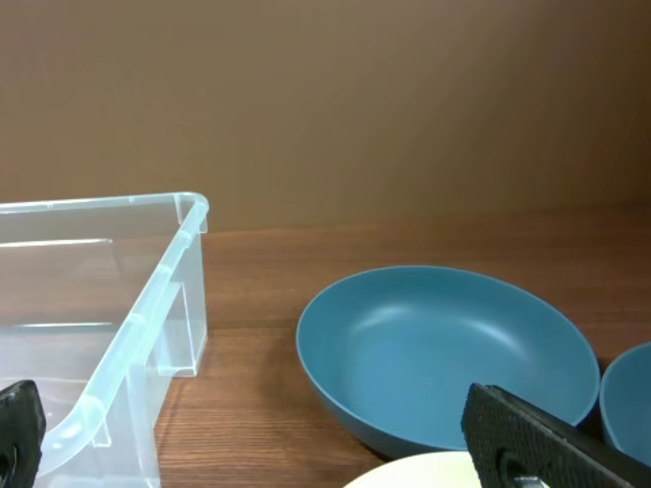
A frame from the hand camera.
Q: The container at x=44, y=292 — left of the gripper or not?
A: Yes.
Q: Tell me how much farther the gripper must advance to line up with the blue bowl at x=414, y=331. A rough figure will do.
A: 25 cm.
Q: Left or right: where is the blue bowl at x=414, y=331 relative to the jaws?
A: Right.
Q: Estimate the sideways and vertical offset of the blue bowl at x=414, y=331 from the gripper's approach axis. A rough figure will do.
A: Right 13 cm, down 16 cm.
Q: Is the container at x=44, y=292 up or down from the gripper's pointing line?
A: Down.
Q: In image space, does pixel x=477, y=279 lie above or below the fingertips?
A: Above.
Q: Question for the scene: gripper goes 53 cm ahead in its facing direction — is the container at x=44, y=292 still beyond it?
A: No.
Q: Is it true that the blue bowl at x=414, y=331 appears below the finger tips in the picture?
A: No.
